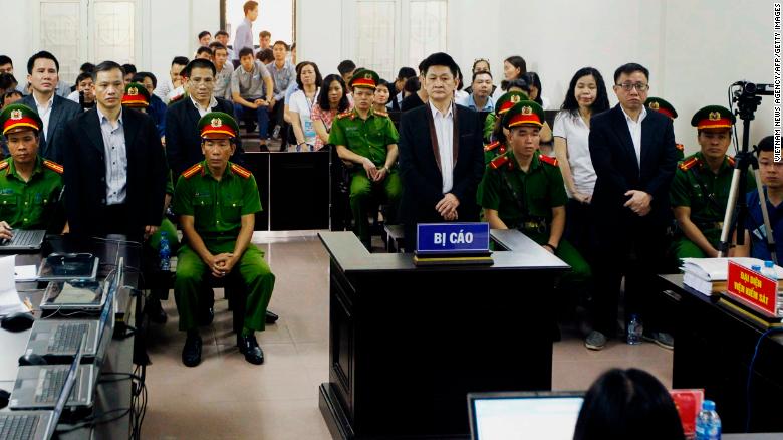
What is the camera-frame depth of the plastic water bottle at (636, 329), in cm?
570.7
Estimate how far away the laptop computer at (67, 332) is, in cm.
329.3
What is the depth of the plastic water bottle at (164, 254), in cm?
573.8
